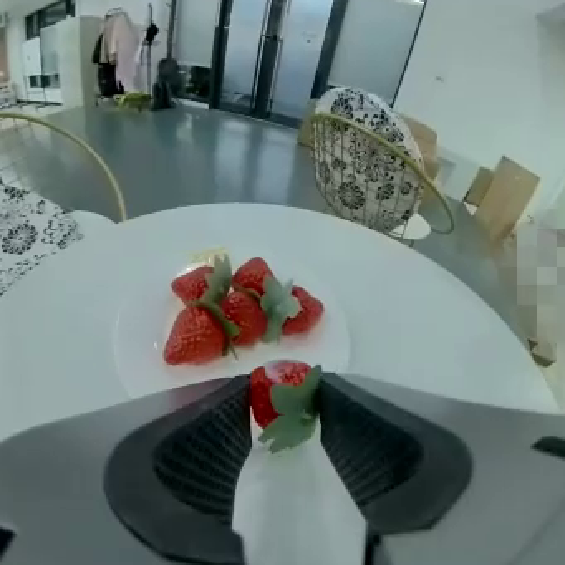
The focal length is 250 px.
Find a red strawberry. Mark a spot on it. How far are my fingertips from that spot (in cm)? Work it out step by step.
Where the fingertips would meet: at (300, 369), depth ≈ 11.0 cm
Red strawberry: at (305, 320), depth ≈ 16.1 cm
Forward = object depth - fingertip depth = 16.1 - 11.0 = 5.1 cm
Right of the fingertips ≈ 0.7 cm
Down from the fingertips ≈ -1.0 cm
Straight-line distance = sqrt(forward^2 + right^2 + down^2) = sqrt(5.1^2 + 0.7^2 + (-1.0)^2) = 5.2 cm
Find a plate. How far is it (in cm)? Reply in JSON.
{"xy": [148, 310], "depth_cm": 15.3}
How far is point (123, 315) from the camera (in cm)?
14.7
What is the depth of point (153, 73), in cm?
285.8
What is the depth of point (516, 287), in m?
1.659
